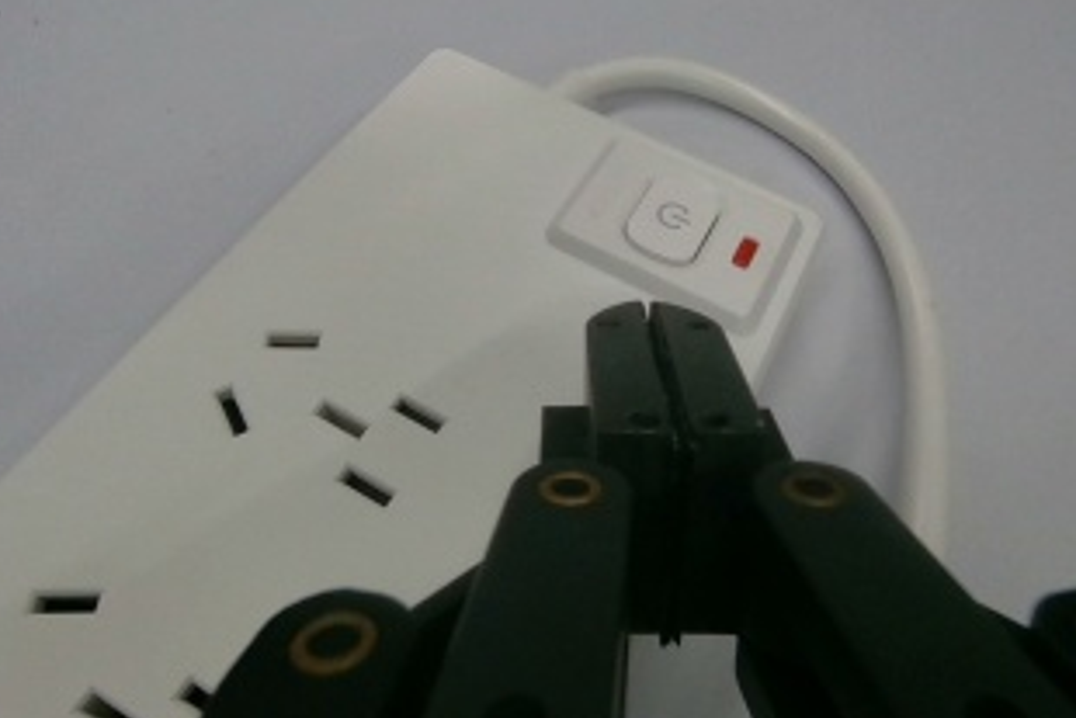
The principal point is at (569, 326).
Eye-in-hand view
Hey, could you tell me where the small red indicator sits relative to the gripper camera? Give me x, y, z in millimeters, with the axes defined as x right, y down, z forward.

(30, -13, 128)

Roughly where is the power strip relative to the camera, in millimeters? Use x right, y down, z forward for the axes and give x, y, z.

(-40, 19, 105)

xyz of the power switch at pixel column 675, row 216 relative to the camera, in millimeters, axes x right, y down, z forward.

(18, -19, 130)

